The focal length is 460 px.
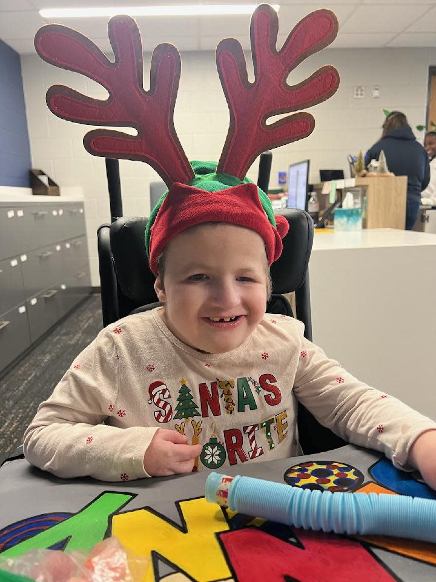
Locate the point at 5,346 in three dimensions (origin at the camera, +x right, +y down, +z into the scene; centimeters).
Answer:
(-134, 35, 288)

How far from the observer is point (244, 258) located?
27.1 inches

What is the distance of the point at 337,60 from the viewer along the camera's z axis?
5.09 metres

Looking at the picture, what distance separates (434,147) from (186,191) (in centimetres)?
494

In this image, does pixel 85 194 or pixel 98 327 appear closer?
pixel 98 327

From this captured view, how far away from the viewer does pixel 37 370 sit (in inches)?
115

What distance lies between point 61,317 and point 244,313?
12.0 feet

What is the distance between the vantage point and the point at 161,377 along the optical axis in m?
0.80

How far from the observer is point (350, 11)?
161 inches

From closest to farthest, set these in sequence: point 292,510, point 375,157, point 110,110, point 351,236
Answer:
point 292,510 < point 110,110 < point 351,236 < point 375,157

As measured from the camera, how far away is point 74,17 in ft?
13.0

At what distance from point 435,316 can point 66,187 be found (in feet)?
14.3

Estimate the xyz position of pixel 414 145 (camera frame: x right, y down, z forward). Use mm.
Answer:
(1581, -1167, 3688)

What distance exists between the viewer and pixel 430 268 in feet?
5.73

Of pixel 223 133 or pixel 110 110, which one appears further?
pixel 223 133

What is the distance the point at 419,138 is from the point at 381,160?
309cm

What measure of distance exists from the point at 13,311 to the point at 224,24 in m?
3.25

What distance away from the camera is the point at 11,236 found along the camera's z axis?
10.1ft

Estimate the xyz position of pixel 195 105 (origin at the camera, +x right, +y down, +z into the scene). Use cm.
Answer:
(-24, -202, 501)

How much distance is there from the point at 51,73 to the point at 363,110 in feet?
11.3

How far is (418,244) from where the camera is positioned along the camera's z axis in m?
1.73

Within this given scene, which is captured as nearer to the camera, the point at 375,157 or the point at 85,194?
the point at 375,157

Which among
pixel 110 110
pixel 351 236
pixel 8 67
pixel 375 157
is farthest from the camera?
pixel 8 67
